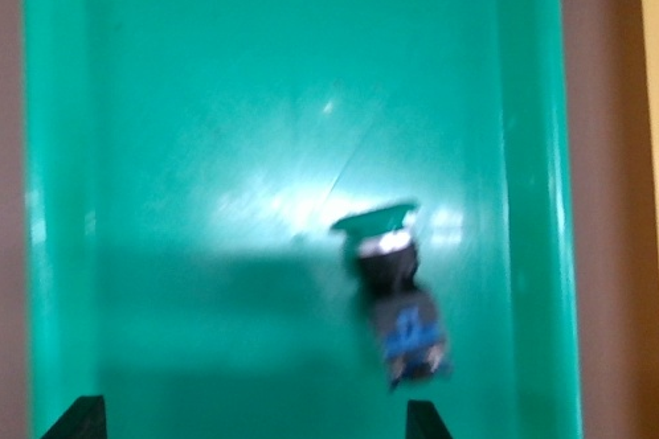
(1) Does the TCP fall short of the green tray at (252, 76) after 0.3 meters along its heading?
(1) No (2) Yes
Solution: (1) No
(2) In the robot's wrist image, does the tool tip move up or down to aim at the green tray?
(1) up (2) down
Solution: (1) up
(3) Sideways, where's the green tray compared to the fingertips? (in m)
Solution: 0.010 meters to the left
